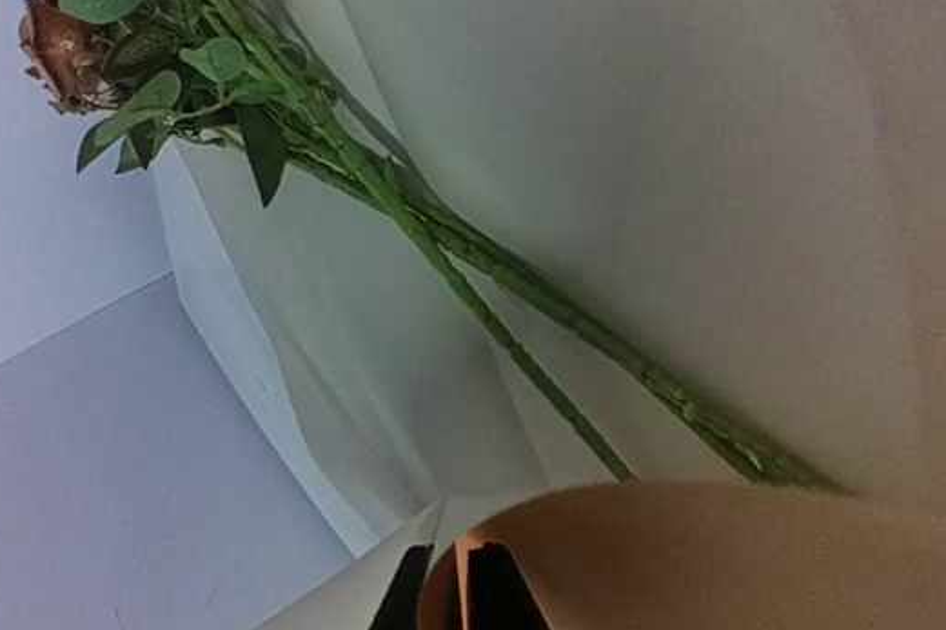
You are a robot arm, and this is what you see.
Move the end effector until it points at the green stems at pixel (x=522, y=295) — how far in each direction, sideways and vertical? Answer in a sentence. The sideways and vertical offset from the gripper's axis to the green stems at pixel (x=522, y=295) is 1.6 cm right and 0.4 cm up.
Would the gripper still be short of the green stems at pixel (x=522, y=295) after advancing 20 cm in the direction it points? No
